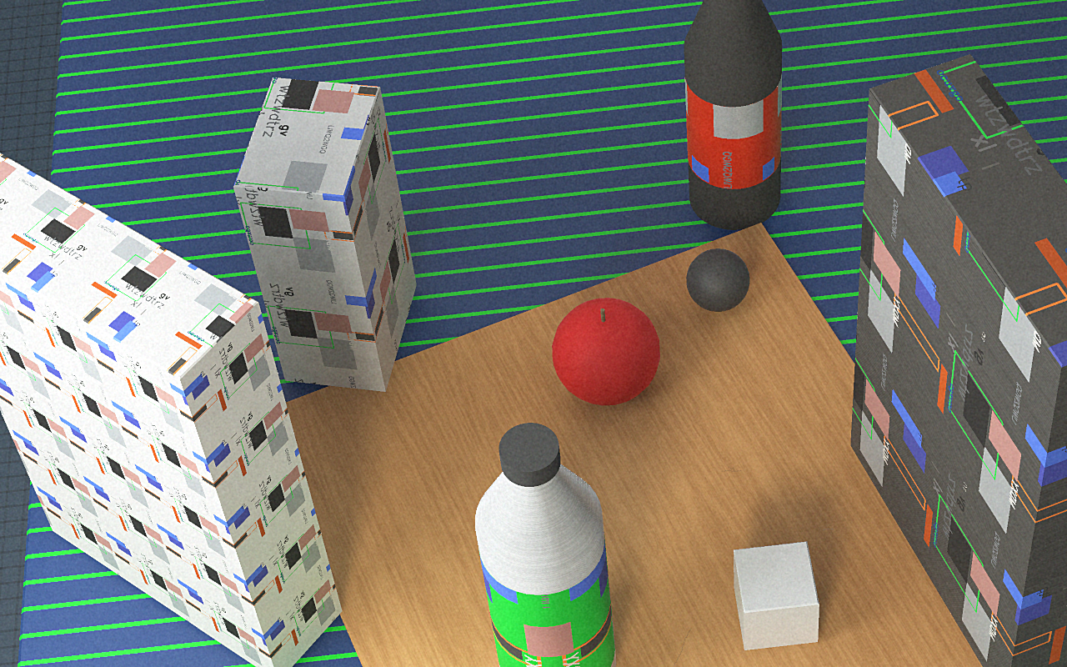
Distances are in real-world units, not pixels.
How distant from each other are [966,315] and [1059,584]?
163mm

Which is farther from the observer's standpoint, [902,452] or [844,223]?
[844,223]

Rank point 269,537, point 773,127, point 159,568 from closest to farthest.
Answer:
point 269,537 < point 159,568 < point 773,127

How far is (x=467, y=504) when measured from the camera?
1.377 meters

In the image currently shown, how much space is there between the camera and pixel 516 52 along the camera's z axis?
161.4cm

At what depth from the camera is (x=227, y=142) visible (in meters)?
1.581

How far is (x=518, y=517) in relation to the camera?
1.158 m

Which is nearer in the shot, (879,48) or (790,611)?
(790,611)

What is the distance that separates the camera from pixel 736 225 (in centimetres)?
149.3

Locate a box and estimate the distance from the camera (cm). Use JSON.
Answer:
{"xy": [328, 232], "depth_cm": 131.8}

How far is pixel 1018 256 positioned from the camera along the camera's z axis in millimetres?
1068

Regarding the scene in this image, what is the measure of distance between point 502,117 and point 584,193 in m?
0.091

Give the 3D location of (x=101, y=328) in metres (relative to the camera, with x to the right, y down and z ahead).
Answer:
(-0.208, -0.003, 1.110)

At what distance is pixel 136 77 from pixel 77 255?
510mm

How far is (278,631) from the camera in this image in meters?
1.282

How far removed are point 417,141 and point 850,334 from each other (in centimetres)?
33.4

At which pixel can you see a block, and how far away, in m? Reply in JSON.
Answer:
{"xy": [776, 595], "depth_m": 1.272}

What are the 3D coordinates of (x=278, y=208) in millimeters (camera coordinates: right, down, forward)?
(-145, -71, 1310)

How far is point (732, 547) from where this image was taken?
4.408ft
